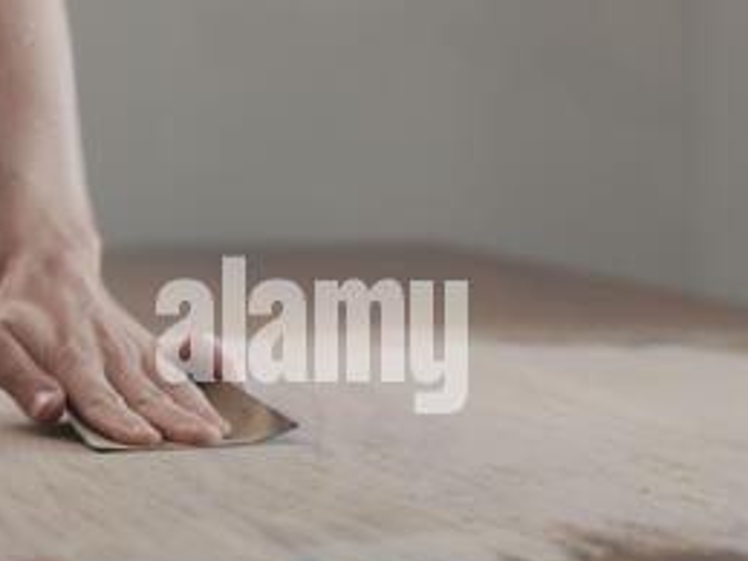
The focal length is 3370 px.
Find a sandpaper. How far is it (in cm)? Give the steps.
Position in the image: (226, 403)
Edges: (79, 435), (293, 420)
Span in pixels = √((293 - 79)² + (435 - 420)²) = 215 px
Real span ≈ 12.0 cm
Depth = focal length × real span / span in pixels = 3370 × 12.0 / 215 = 188.1 cm
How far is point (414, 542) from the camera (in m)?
1.590
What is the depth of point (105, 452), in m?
1.804
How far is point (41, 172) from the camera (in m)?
1.995
